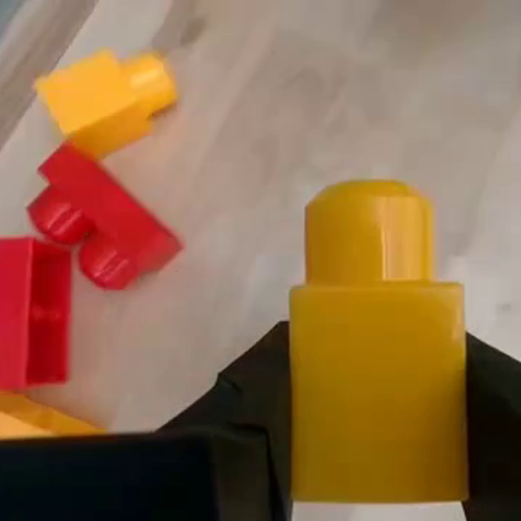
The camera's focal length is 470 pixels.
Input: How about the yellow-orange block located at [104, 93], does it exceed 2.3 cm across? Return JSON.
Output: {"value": true}
